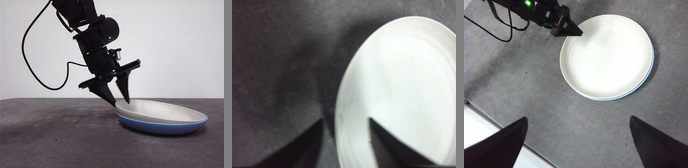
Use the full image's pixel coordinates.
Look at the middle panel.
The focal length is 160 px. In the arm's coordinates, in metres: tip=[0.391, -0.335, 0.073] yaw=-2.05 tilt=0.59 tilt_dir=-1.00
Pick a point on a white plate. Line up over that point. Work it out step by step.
White plate: pixel (399, 87)
Spot straight below the gripper: (340, 120)
Offset right in the picture ≈ 0.077 m
Offset up in the picture ≈ 0.034 m
Picture right, in the arm's axes = (cos(yaw), sin(yaw)) = (cos(-2.05), sin(-2.05)) = (-0.461, -0.887)
Picture up, in the arm's axes = (-sin(yaw), cos(yaw)) = (0.887, -0.461)
Move = offset right × picture right + offset up × picture up = 0.077 × (-0.461, -0.887) + 0.034 × (0.887, -0.461) = (-0.005, -0.084) m
Target = tip + move = (0.391, -0.335) + (-0.005, -0.084) = (0.386, -0.419) m
Length of the move = √((-0.005)² + (-0.084)²) = 0.084 m
Already lined up (within 0.02 m)? 0.084 ≥ 0.02, so no
